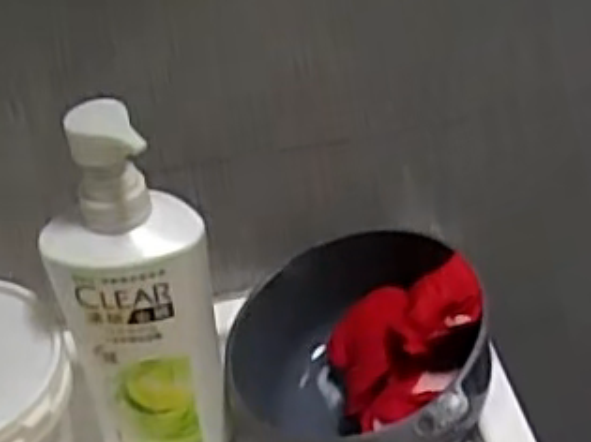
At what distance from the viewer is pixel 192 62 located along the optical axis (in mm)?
611

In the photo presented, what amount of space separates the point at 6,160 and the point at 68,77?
0.081 meters

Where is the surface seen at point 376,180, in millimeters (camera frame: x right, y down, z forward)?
(53, -27, 714)

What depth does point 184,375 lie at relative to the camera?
61.6 centimetres

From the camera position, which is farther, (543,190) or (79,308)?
(543,190)

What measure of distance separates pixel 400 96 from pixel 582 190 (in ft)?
0.516

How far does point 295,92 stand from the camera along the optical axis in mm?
656

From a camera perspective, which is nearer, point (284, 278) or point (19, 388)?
point (19, 388)

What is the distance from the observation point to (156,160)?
656 millimetres

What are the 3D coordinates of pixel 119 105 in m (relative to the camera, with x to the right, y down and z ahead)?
(-0.088, -0.057, 0.535)

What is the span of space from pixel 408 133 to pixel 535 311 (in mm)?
189

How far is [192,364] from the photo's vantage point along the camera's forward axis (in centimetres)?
61.2

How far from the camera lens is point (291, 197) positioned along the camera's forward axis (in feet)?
2.328

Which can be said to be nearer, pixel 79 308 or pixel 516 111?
pixel 79 308

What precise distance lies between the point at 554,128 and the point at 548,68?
49 mm

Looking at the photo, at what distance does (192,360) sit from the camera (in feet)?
2.002

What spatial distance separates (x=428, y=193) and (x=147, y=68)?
22.4 centimetres

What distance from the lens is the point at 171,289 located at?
574 millimetres

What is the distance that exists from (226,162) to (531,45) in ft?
0.658

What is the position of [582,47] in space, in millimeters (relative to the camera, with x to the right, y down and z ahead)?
(178, -108, 670)

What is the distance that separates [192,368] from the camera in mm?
614
